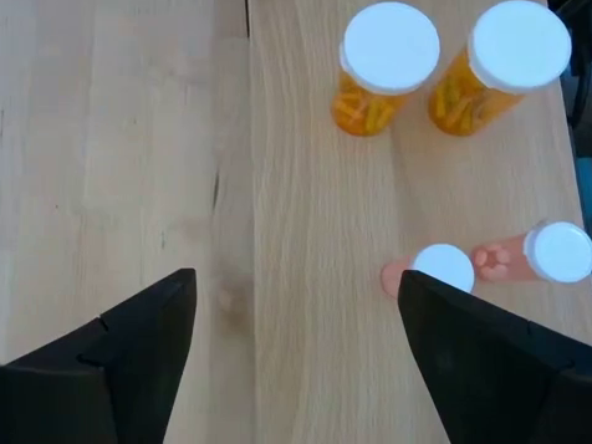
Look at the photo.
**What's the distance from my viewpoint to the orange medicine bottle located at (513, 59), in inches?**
7.3 inches, roughly.

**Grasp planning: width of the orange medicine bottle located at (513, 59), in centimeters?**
Around 3.9 centimeters across.

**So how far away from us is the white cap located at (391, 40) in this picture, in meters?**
About 0.188 meters from the camera.

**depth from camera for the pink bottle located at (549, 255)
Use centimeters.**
Looks like 17.3 centimeters.

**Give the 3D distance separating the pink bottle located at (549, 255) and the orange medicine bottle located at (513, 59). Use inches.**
About 3.6 inches apart.

